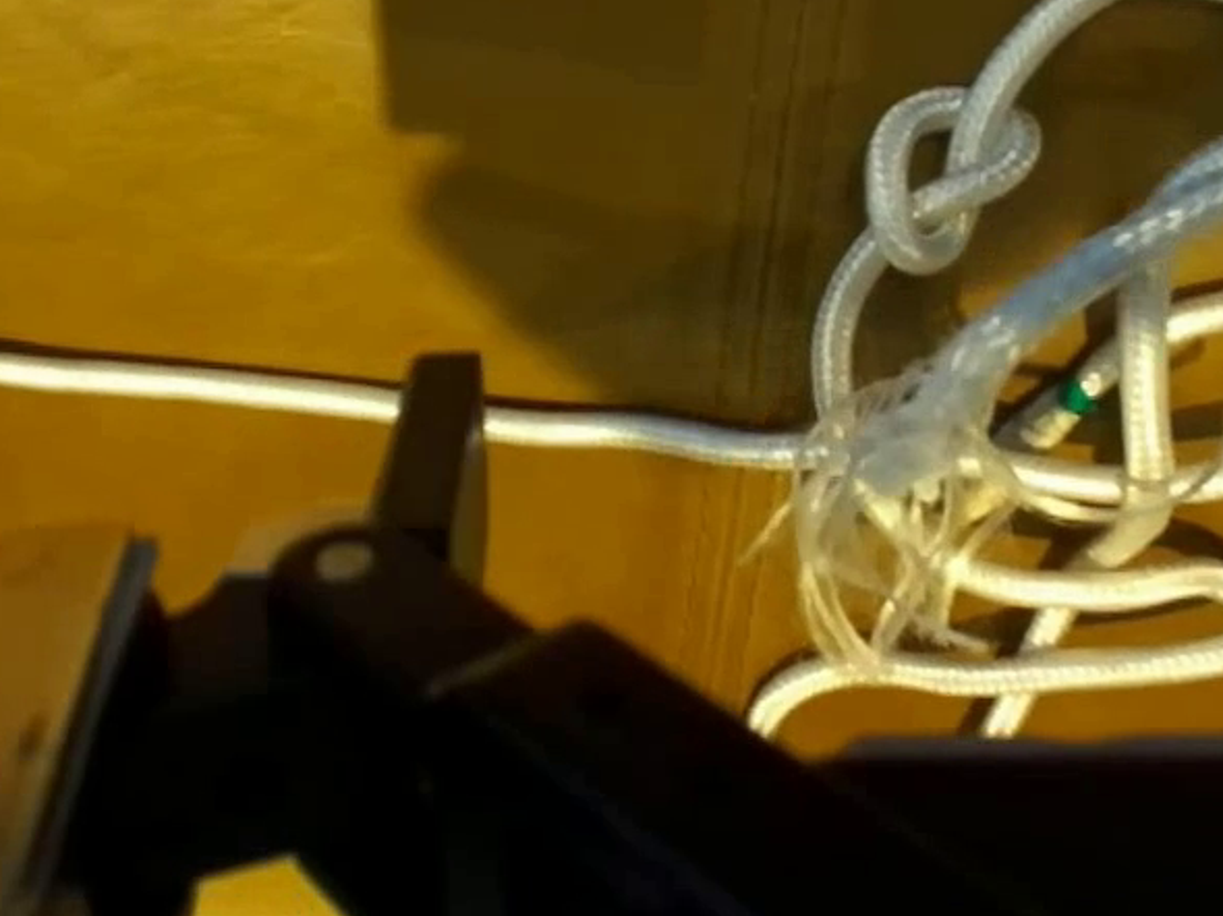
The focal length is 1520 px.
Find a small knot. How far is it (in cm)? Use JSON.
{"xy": [923, 218], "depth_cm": 23.2}
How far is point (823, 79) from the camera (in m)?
0.234
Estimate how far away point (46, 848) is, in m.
0.085
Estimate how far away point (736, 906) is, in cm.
7.6
